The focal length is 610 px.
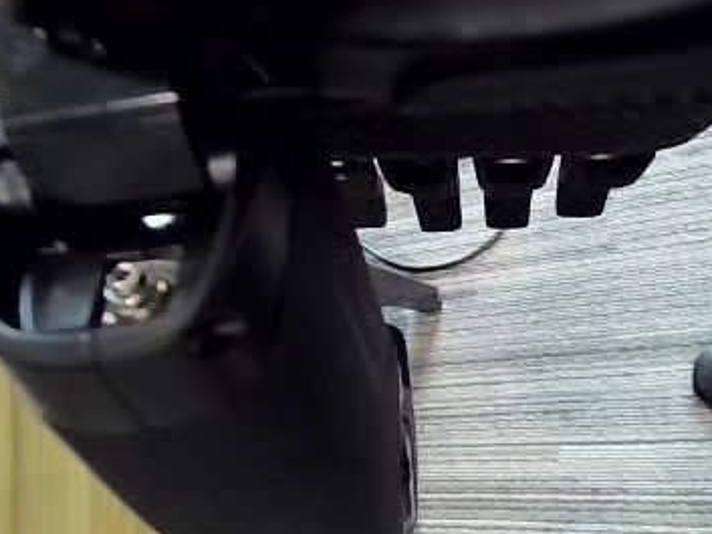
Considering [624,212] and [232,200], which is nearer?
[232,200]

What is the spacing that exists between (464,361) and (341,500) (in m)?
0.55

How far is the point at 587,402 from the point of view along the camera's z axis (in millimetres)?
541

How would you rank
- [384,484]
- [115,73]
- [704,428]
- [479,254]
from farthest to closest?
[479,254] → [704,428] → [384,484] → [115,73]

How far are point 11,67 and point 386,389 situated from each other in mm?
47

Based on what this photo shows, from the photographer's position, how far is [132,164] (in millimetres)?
53

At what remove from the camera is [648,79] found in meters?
0.05

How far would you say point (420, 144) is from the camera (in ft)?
0.22

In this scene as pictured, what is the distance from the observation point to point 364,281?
0.07 metres

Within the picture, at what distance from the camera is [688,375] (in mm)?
501

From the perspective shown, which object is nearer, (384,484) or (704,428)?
(384,484)

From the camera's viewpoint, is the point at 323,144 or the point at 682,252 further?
the point at 682,252

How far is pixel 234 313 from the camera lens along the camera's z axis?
2.05 inches

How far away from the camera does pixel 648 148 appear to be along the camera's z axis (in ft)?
0.24

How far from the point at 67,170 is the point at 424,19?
31 millimetres

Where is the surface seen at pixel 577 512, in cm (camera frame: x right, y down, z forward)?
(20.5, 22.9, 53.1)

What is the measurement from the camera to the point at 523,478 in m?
0.56

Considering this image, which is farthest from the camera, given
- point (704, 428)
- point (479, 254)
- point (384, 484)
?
point (479, 254)

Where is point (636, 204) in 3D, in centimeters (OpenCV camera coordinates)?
(26.3, -6.0, 54.6)

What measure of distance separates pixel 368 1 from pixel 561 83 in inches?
0.72

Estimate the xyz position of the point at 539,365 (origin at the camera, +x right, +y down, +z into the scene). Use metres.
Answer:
(0.178, 0.096, 0.569)

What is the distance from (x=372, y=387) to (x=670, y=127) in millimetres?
44

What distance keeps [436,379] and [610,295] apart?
7.67 inches
